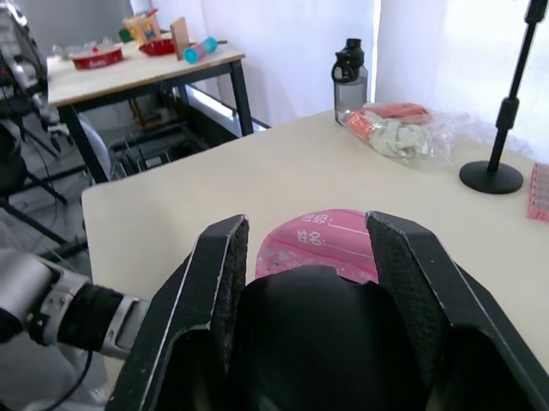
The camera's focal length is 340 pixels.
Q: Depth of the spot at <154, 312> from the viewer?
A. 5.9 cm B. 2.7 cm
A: A. 5.9 cm
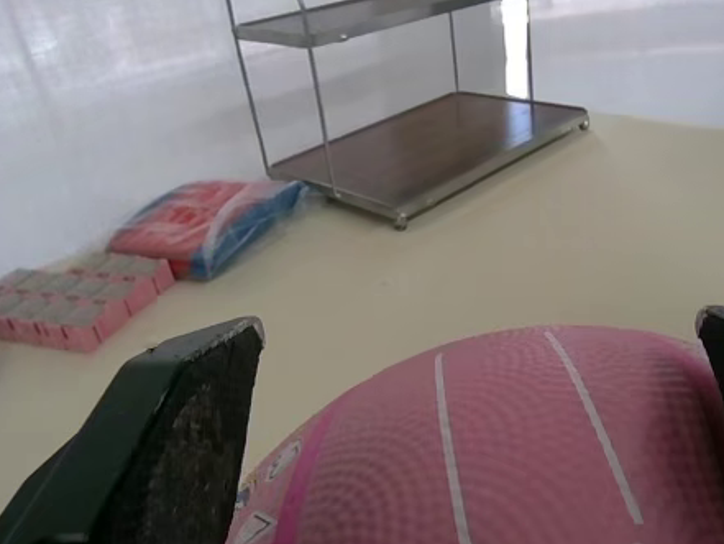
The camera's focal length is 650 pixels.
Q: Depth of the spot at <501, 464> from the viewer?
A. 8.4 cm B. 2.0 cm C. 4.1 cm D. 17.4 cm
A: A. 8.4 cm
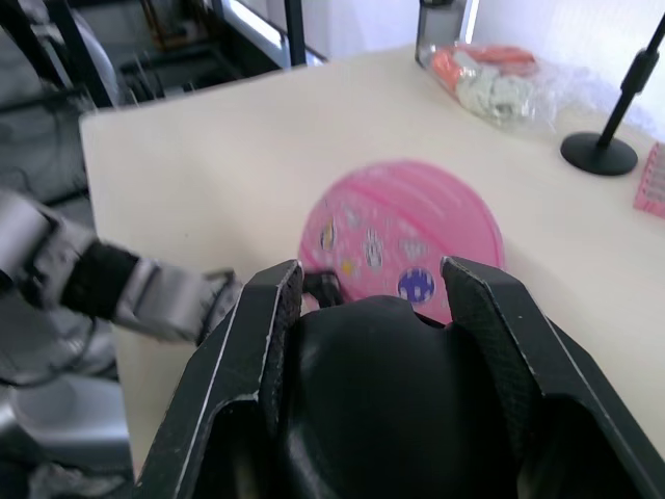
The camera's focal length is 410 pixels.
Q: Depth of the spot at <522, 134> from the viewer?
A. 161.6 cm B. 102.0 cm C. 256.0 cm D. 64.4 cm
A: D. 64.4 cm
